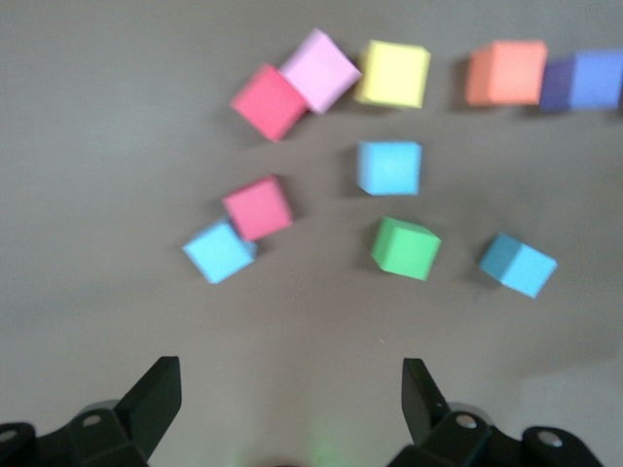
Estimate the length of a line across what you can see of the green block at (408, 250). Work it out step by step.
Real size ~ 8.2 cm
Edge pixels: (376, 240), (434, 258)
Size in the image = sqrt((434 - 376)**2 + (258 - 240)**2) = 61 px
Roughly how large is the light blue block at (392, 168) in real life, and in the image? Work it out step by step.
Real size ~ 7.9 cm
Edge pixels: (358, 168), (420, 168)
Size in the image = 420 - 358 = 62 px
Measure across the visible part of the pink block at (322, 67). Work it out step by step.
Real size ~ 6.3 cm
Edge pixels: (298, 90), (339, 51)
Size in the image = sqrt((339 - 298)**2 + (90 - 51)**2) = 57 px
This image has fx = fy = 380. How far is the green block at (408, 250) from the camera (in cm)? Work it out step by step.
Depth = focal length * real size / size in the image = 380 * 8.2 / 61 = 51.1 cm
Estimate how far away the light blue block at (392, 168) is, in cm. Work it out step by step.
Depth = focal length * real size / size in the image = 380 * 7.9 / 62 = 48.4 cm
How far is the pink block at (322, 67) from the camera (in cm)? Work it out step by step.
Depth = focal length * real size / size in the image = 380 * 6.3 / 57 = 42.0 cm
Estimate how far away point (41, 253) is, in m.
0.51
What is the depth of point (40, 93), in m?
0.46
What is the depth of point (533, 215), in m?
0.56
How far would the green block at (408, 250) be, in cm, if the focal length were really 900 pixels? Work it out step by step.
Depth = focal length * real size / size in the image = 900 * 8.2 / 61 = 121.0 cm
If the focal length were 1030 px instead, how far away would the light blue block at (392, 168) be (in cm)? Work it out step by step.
Depth = focal length * real size / size in the image = 1030 * 7.9 / 62 = 131.2 cm
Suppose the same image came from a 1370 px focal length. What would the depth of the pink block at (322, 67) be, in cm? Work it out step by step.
Depth = focal length * real size / size in the image = 1370 * 6.3 / 57 = 151.4 cm
